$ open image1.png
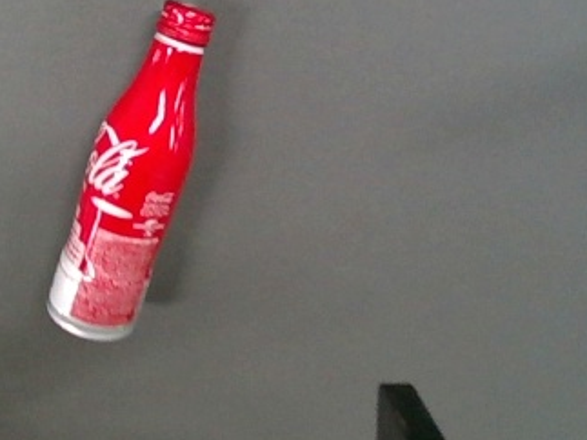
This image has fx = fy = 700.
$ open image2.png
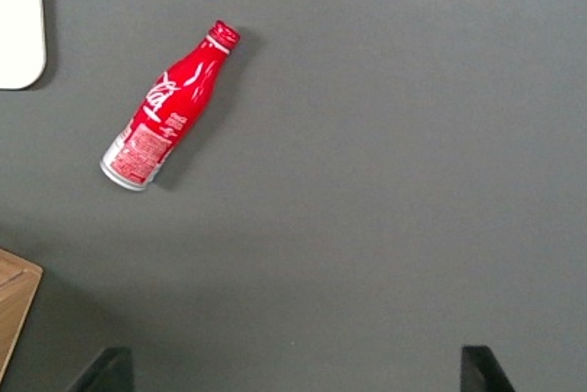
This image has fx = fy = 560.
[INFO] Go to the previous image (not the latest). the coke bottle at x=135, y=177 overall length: 18.6 centimeters.
